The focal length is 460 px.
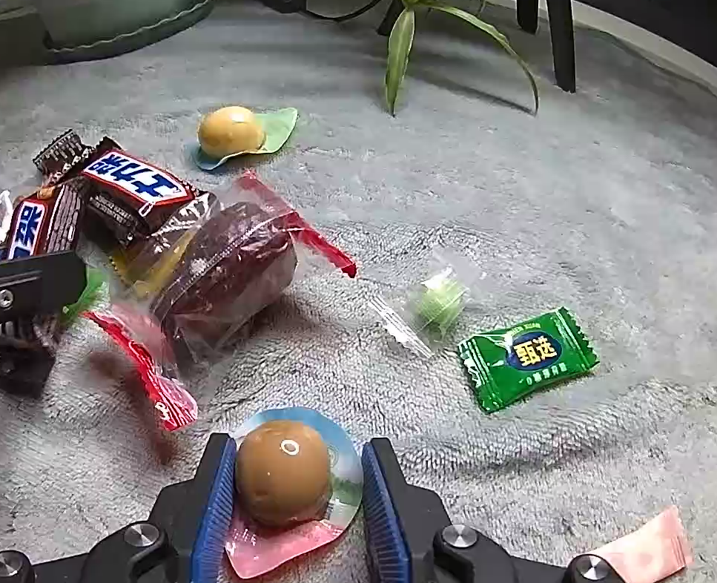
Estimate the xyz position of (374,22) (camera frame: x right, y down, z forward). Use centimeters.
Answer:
(1.8, -19.4, 29.0)

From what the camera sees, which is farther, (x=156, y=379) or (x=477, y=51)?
(x=477, y=51)

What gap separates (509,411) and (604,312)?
62mm

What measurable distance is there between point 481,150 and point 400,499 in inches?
6.65

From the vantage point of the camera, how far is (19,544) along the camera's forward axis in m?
0.10

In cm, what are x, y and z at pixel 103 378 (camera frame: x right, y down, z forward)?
(-8.3, 2.8, 13.1)

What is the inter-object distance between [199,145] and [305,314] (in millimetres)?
100

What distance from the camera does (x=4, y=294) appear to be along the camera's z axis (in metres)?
0.10

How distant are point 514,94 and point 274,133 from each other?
146mm

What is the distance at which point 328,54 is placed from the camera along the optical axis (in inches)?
10.12

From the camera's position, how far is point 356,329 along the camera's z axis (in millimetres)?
148

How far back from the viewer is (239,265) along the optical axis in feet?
0.41

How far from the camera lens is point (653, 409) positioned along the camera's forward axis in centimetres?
13.8

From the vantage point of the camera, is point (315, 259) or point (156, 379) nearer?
point (156, 379)

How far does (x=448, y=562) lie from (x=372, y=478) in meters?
0.04

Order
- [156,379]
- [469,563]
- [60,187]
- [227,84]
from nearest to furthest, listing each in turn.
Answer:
[469,563]
[156,379]
[60,187]
[227,84]

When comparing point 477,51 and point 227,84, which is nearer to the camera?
point 227,84

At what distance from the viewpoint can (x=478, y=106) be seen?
0.23m

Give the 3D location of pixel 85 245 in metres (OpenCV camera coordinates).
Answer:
(-0.110, -0.021, 0.163)

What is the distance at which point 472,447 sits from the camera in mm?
128

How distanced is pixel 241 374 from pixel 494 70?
0.797 ft

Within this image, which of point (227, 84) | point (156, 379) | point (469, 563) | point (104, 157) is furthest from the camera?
point (227, 84)

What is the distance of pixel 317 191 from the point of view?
7.23 inches
